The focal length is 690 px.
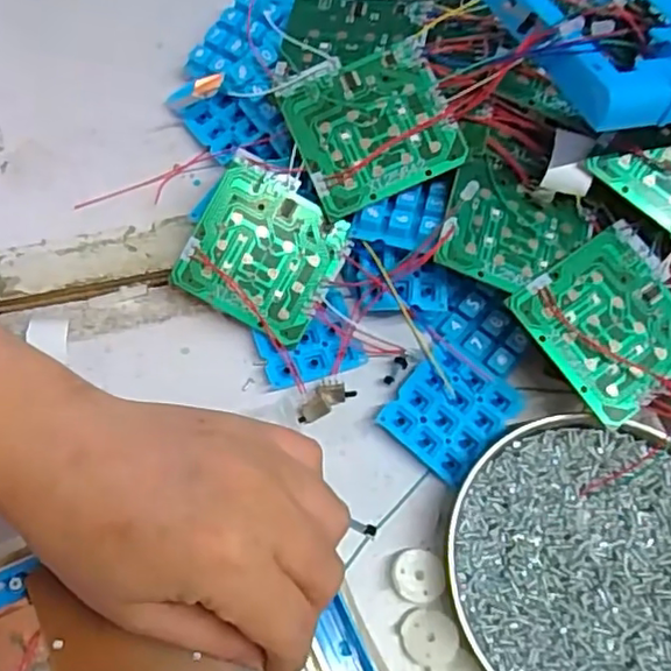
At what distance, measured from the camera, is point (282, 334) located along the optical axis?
347mm

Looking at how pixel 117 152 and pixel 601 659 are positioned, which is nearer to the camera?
pixel 601 659

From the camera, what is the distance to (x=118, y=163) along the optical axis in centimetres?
37.1

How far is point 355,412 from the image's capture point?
0.349 meters

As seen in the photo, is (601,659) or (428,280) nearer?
(601,659)

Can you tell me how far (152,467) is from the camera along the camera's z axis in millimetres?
218

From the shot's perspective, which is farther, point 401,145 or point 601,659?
point 401,145

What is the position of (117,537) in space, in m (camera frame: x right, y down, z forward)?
(-0.069, 0.064, 0.209)

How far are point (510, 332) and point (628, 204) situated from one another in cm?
7.8

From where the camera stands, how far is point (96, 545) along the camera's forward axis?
21.0 centimetres

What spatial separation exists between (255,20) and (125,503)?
0.290m

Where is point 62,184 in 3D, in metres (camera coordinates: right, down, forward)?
(-0.150, -0.083, 0.362)

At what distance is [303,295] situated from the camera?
0.347 meters

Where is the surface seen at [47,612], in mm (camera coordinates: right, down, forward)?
(-113, 109, 255)

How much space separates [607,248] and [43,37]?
0.354m

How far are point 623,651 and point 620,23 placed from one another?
274 mm

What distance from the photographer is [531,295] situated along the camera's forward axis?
338mm

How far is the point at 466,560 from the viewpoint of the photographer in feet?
1.061

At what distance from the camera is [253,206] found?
344 mm

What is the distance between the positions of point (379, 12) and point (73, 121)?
0.177m

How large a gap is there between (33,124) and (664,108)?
31.2 cm
